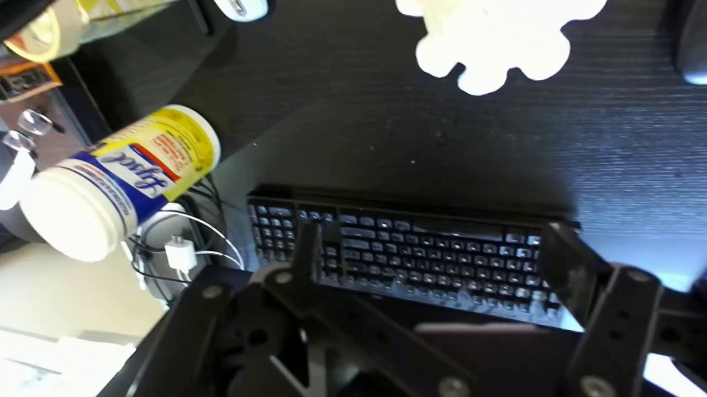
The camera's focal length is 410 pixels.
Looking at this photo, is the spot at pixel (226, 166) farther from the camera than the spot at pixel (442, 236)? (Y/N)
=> Y
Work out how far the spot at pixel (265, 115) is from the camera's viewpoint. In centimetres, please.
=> 52.3 cm, roughly.
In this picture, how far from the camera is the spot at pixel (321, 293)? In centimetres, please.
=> I'd say 10.7 cm.
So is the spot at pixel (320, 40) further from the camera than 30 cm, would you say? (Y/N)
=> Y
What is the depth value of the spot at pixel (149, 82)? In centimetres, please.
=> The camera is 55.4 cm from the spot at pixel (149, 82).
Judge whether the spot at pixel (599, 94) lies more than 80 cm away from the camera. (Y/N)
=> N
